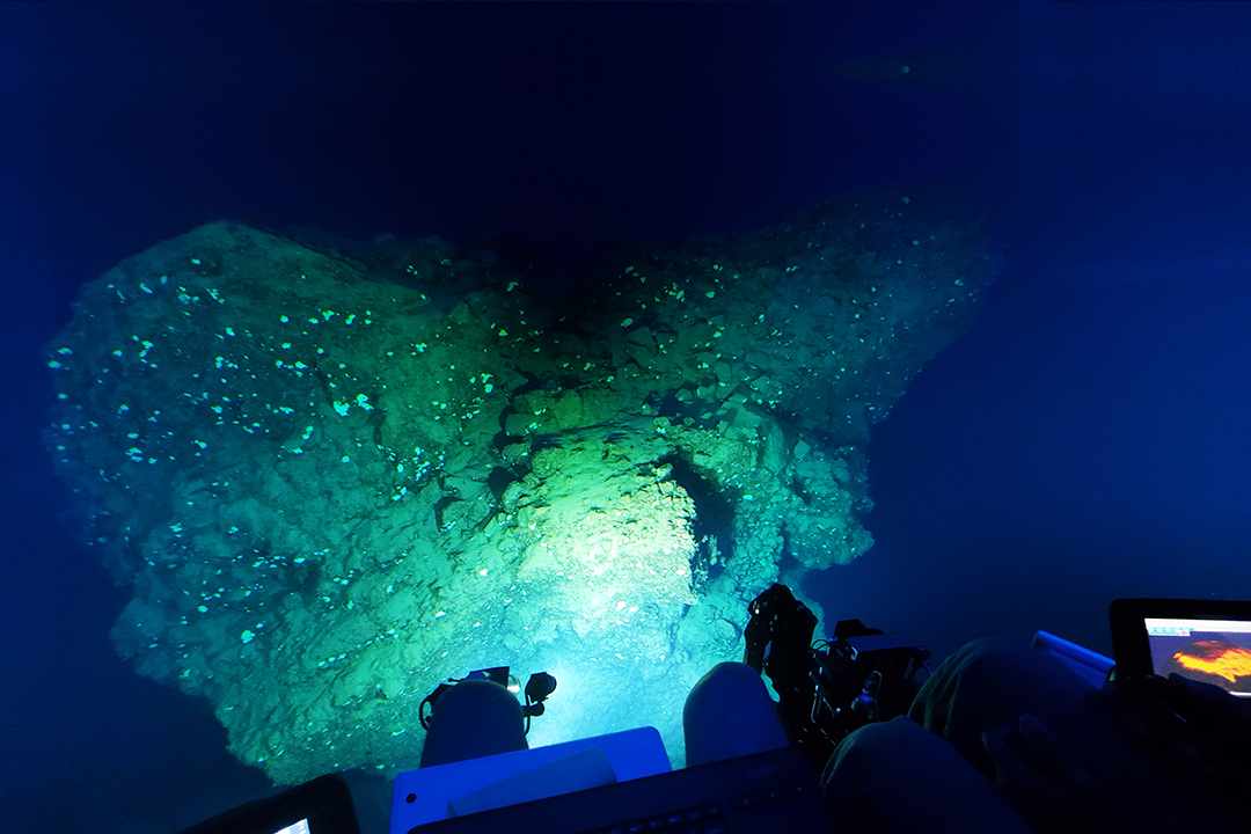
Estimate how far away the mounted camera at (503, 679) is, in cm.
131.2
